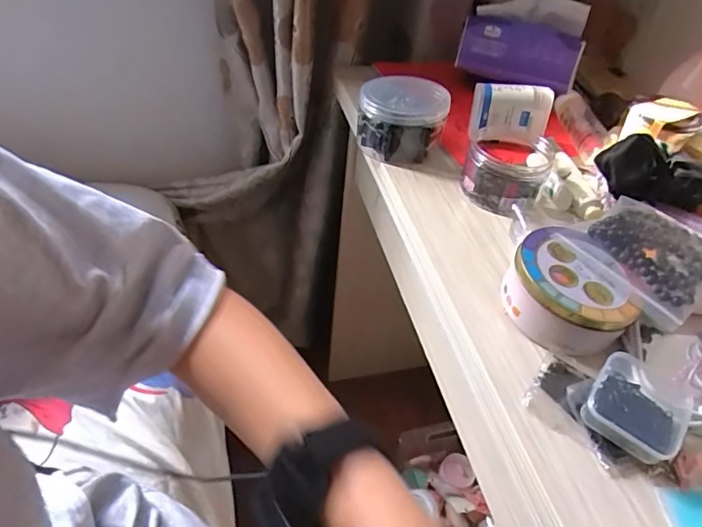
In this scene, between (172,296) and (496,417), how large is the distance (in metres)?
0.225

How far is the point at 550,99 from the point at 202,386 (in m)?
0.470

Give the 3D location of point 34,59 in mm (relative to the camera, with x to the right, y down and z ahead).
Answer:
(-581, -375, 918)

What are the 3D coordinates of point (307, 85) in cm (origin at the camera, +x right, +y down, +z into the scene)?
(-6.0, -24.6, 67.2)

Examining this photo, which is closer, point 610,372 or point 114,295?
point 114,295

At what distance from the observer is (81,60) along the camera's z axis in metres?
0.908

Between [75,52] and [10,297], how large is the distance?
85.4 cm

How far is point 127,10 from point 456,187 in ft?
2.267

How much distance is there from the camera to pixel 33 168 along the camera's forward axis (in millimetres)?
245

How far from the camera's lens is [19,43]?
2.982 feet

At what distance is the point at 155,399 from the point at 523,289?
46.4cm

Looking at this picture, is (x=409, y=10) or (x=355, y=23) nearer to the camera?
(x=355, y=23)

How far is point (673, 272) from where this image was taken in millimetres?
351

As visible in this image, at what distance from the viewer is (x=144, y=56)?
0.876 m

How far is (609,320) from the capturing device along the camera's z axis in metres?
0.324

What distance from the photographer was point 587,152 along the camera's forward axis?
0.541 metres

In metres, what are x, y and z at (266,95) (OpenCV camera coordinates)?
(-0.126, -0.254, 0.739)

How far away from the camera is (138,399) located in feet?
1.934

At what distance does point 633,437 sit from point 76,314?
317 millimetres

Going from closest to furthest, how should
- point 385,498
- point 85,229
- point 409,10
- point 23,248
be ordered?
point 385,498 → point 23,248 → point 85,229 → point 409,10

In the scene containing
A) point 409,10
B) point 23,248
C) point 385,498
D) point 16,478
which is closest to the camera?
point 385,498

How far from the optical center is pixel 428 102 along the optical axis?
49.3cm

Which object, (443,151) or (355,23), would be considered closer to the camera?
(443,151)
